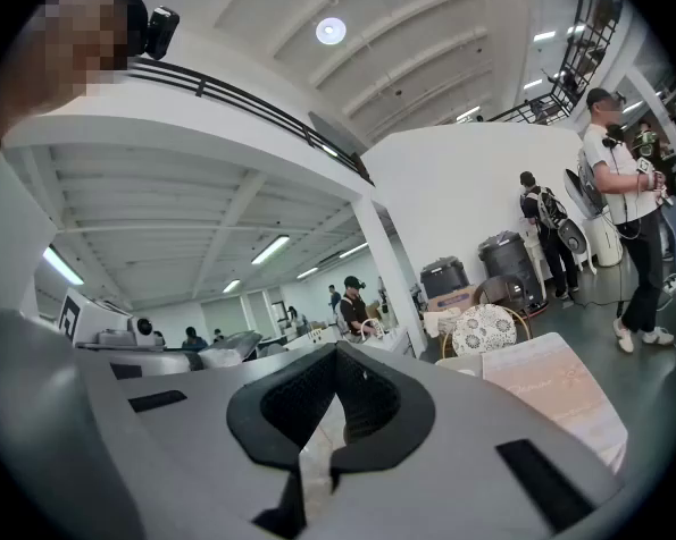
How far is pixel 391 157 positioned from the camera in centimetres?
284.7

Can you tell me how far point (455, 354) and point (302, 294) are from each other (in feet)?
16.042

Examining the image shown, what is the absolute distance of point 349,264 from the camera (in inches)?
211.06

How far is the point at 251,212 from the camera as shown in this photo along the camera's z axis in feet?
7.043

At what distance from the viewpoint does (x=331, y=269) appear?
5610mm

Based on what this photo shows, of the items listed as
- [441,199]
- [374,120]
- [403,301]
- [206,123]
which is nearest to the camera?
[206,123]

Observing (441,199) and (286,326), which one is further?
(286,326)

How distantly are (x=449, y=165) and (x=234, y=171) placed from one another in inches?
122.43

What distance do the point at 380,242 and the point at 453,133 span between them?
2.420 m

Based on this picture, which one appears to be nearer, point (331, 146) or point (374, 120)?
point (331, 146)

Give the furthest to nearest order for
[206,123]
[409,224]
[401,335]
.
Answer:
[409,224], [401,335], [206,123]

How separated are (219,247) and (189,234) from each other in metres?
0.492

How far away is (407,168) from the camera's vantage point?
2.700m

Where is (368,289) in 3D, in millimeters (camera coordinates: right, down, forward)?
(916, 598, 5083)

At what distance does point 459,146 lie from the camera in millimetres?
2114

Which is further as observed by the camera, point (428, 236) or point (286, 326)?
point (286, 326)

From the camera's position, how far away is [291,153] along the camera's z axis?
133.0cm

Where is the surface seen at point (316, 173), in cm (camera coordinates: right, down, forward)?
(-21.0, -95.6, 153.5)

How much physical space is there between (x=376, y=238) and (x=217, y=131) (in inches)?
81.37

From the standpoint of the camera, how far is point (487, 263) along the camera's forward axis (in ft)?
5.596

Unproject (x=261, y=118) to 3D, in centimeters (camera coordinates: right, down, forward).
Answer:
(-85.4, -170.0, 142.8)

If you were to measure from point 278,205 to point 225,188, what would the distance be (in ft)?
2.698

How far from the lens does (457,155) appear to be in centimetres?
216.6
